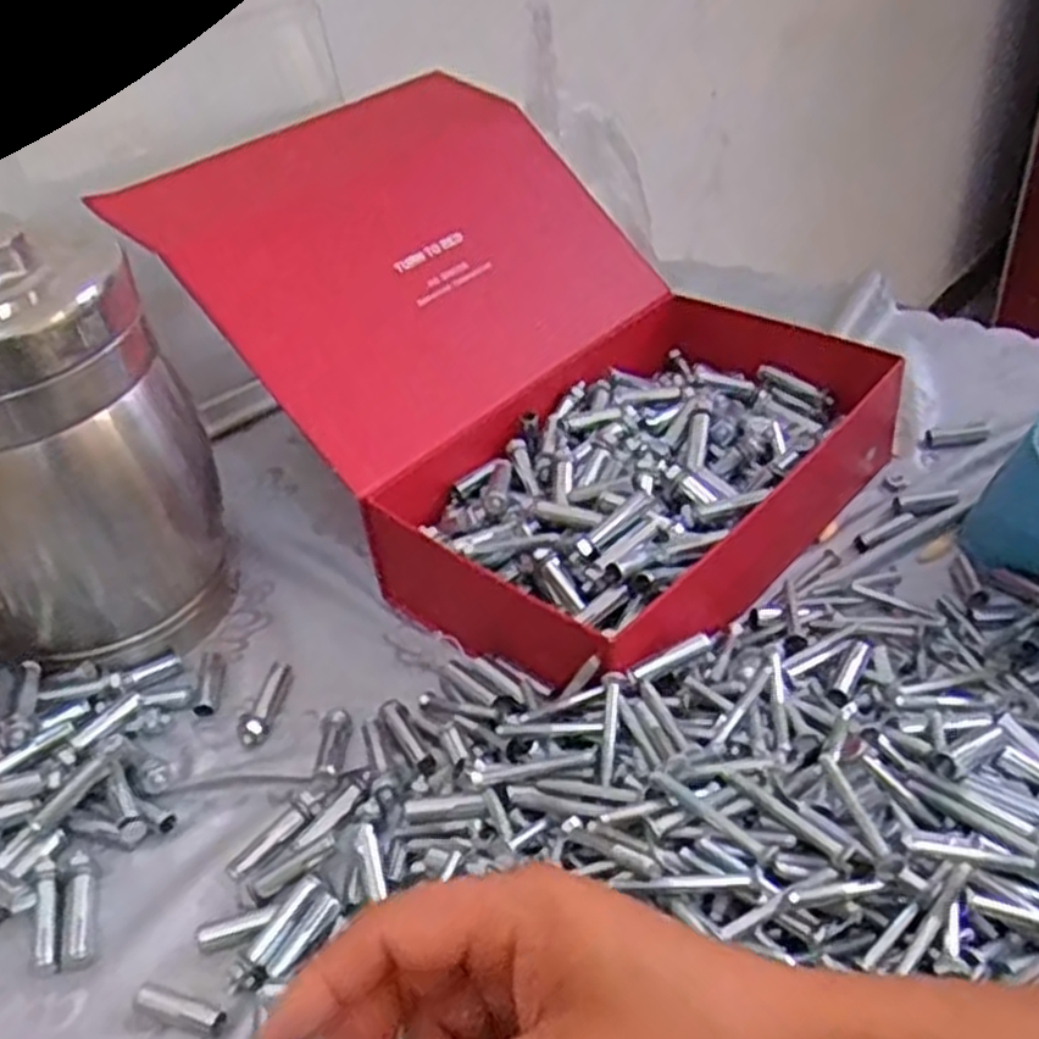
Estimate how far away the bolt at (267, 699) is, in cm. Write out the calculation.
Edges: (283, 662), (245, 747)
True size ≈ 5.0 cm
Apparent size = √((283 - 245)² + (747 - 662)²) = 93 px
Focal length ≈ 960 px
Depth = focal length · true size / apparent size = 960 · 5.0 / 93 = 51.6 cm
